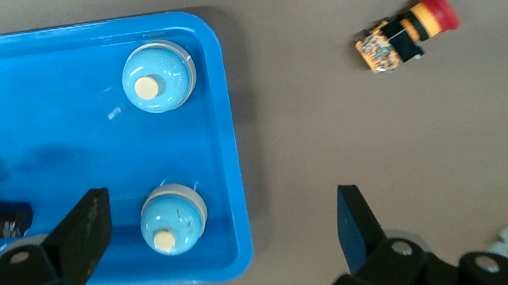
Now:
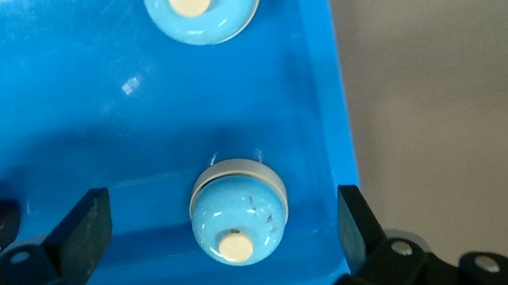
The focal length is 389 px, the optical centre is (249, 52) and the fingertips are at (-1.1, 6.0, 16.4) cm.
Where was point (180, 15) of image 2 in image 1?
[141, 98]
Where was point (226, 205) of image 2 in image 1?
[163, 213]
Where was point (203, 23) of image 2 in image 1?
[155, 102]
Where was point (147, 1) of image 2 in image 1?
[124, 84]
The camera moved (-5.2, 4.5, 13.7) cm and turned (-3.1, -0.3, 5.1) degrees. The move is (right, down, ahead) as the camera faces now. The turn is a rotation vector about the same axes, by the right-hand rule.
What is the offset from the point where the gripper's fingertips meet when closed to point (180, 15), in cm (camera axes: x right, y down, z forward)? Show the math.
In image 1: (141, 98)
Lens distortion: small
Without the rotation = (141, 98) rotated by (3.1, 0.3, -5.1) degrees = (147, 86)
Disparity in y = 86 − 15 = 71 px
Pixels from centre = 86 − 52 = 34 px
Depth = (focal length × move down − pixels from centre × move ahead) / disparity = (389 × 4.5 − 34 × 13.7) / 71 = (1750.5 − 465.8) / 71 = 1284.7 / 71 = 18.1 cm
Right of the camera = (x − centre x) × depth / focal length = (180 − 249) × 18.1 / 389 = -3.2 cm
Down from the camera = (y − centre y) × depth / focal length = (15 − 52) × 18.1 / 389 = -1.7 cm
Offset = (right, down, depth) − fingertips = (-3.2, -1.7, 18.1) − (-1.1, 6.0, 16.4) = (-2.1, -7.7, 1.7) cm
If I closed now, would that point be between the fingertips? no
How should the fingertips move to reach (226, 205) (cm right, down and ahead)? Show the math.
In image 1: (163, 213)
Lens distortion: small
Without the rotation = (163, 213) rotated by (3.1, 0.3, -5.1) degrees = (180, 195)
Disparity in x = 180 − 226 = -46 px
Pixels from centre = 180 − 249 = -69 px
Depth = (focal length × move right − pixels from centre × move ahead) / disparity = (389 × (-5.2) − (-69) × 13.7) / (-46) = (-2022.8 − (-945.3)) / (-46) = -1077.5 / (-46) = 23.4 cm
Right of the camera = (x − centre x) × depth / focal length = (226 − 249) × 23.4 / 389 = -1.4 cm
Down from the camera = (y − centre y) × depth / focal length = (205 − 52) × 23.4 / 389 = 9.2 cm
Offset = (right, down, depth) − fingertips = (-1.4, 9.2, 23.4) − (-1.1, 6.0, 16.4) = (-0.3, 3.2, 7.0) cm
If I closed now, would that point be between the fingertips? no
